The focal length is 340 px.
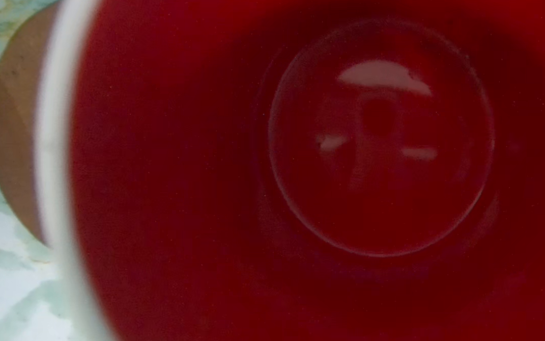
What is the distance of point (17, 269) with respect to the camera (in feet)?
0.653

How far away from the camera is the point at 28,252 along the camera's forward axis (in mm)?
197

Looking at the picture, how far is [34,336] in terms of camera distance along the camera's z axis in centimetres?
20.2

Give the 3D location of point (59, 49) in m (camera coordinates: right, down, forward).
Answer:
(-0.025, -0.014, 0.051)

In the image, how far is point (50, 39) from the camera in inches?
6.56

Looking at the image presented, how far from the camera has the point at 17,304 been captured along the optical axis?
0.202m

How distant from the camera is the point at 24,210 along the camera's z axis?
0.181 metres

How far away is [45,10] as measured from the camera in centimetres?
16.6

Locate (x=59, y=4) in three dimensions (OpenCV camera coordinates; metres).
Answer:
(-0.081, -0.063, 0.164)

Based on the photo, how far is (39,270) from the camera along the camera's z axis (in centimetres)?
19.6

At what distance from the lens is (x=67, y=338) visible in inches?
7.79

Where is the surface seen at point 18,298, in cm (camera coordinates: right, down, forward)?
(-11.0, 5.4, 20.1)
